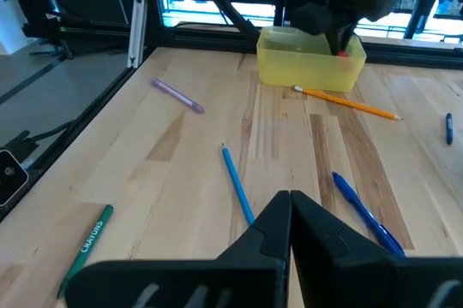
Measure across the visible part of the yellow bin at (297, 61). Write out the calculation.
Physical span ≈ 17.8 cm
Edge pixels: (257, 53), (363, 64)
Apparent span = sqrt((363 - 257)^2 + (64 - 53)^2) = 107 px
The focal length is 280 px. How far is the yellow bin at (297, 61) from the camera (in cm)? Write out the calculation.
Depth = focal length * physical span / apparent span = 280 * 17.8 / 107 = 46.6 cm
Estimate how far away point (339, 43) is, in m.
0.480
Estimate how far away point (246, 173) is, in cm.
33.2
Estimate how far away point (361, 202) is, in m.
0.310
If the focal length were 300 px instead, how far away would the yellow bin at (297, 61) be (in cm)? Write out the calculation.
Depth = focal length * physical span / apparent span = 300 * 17.8 / 107 = 49.9 cm
